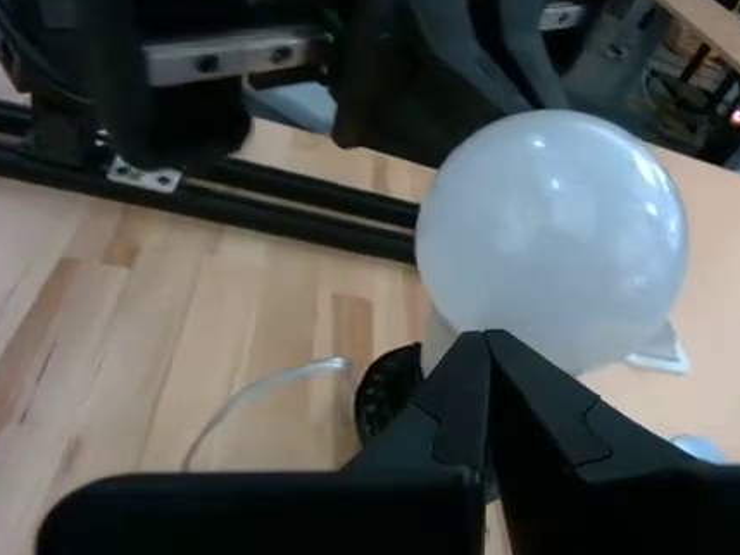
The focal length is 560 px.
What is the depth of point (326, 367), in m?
0.40
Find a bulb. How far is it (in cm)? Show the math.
Location: (549, 240)
Edges: (431, 189), (680, 280)
Size in pixels = sqrt((680 - 431)^2 + (280 - 189)^2) = 265 px
True size ≈ 5.8 cm
Distance = focal length * true size / size in pixels = 560 * 5.8 / 265 = 12.3 cm
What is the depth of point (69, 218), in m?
0.42
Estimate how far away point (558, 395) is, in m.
0.08
